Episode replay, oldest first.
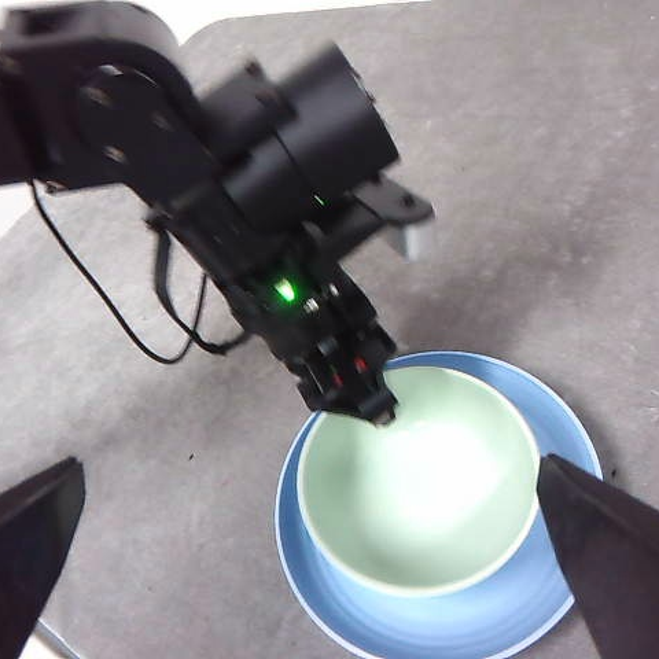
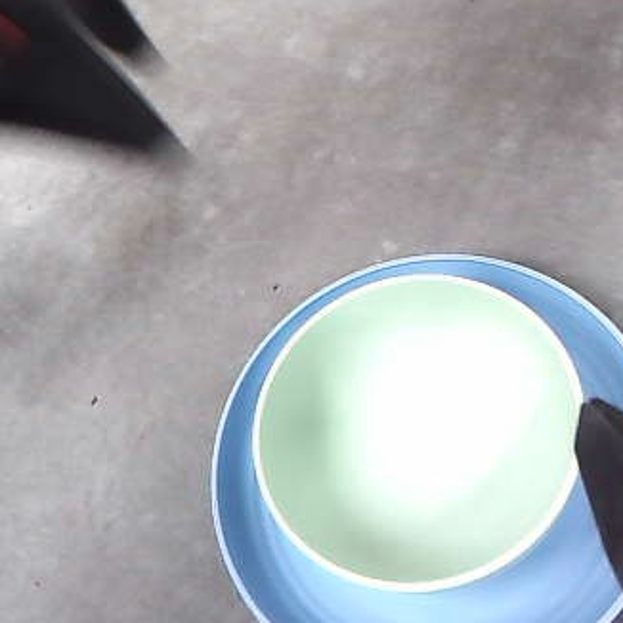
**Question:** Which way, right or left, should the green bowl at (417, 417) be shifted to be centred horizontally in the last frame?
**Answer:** left

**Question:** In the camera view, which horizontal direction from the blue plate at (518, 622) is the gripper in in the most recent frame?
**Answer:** left

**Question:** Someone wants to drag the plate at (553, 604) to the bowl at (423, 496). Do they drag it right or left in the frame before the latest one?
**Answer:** left

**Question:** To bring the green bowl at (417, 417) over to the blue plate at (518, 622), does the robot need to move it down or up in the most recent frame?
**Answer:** down

